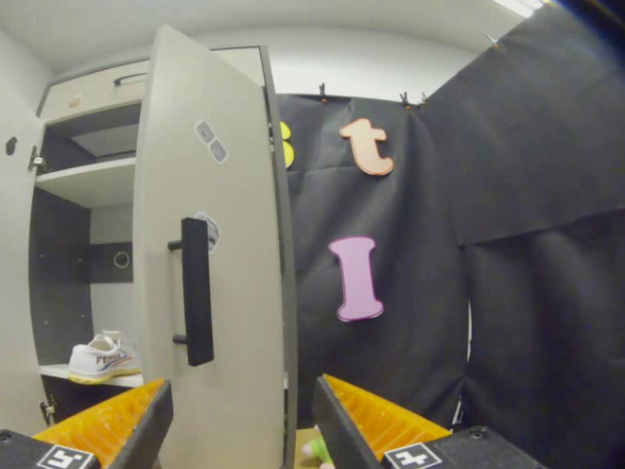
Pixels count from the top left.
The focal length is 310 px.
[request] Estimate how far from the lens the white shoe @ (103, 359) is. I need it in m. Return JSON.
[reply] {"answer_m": 0.357}
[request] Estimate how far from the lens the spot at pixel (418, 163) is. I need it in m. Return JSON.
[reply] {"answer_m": 1.227}
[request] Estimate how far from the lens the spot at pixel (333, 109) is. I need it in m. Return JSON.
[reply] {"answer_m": 1.268}
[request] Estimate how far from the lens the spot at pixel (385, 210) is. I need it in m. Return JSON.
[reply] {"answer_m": 1.168}
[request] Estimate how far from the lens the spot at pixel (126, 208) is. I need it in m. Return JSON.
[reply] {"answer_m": 0.706}
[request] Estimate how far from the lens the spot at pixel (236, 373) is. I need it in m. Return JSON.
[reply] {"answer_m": 0.340}
